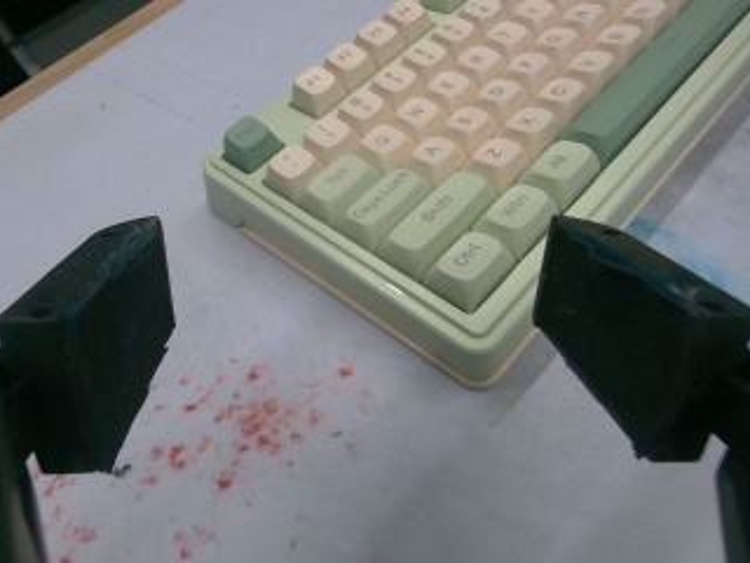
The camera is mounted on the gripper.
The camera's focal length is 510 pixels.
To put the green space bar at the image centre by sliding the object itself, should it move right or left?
left
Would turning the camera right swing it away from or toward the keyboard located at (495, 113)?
toward
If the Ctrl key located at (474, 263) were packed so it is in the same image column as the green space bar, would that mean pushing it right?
yes
